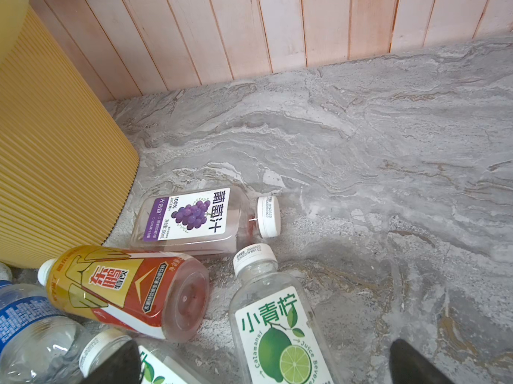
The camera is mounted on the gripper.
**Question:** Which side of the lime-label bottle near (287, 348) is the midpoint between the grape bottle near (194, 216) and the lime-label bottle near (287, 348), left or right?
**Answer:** left

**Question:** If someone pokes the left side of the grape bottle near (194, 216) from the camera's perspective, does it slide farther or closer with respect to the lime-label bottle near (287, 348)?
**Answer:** closer

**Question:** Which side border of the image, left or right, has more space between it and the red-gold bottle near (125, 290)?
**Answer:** right

